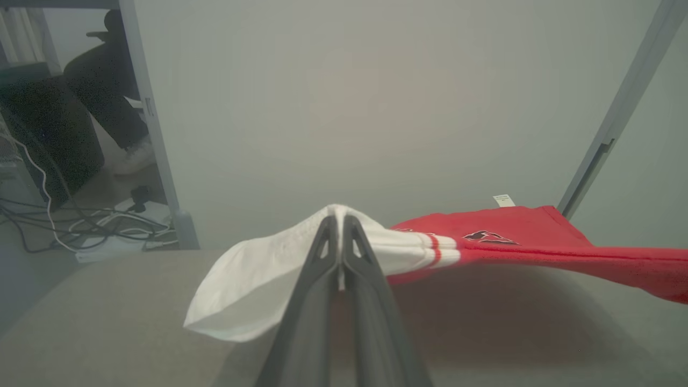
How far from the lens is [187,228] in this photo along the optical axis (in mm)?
672

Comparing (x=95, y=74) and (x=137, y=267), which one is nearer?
(x=137, y=267)

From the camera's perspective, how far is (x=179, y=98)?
0.522 metres

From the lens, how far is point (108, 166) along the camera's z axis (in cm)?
144.3

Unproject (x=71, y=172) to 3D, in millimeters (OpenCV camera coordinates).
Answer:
(-1203, -148, 1116)

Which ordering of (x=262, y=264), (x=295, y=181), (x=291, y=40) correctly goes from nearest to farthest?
(x=262, y=264) < (x=291, y=40) < (x=295, y=181)

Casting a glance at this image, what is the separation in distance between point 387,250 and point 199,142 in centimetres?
58.1

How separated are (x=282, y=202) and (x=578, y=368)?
577mm

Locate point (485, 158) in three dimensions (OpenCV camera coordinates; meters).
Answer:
(0.328, -0.110, 0.612)

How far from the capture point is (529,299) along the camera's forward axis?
1.000ft

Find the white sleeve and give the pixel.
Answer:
[258, 285]

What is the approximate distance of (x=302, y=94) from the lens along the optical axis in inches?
20.79

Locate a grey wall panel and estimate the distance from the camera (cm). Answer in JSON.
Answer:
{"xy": [376, 107], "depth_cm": 54.7}

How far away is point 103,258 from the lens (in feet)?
2.817

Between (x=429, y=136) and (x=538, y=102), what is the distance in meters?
0.242

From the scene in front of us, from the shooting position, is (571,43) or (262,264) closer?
(262,264)

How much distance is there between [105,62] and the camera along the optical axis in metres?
1.134

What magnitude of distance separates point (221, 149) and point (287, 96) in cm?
18.8

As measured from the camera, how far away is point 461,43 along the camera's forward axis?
1.622 ft
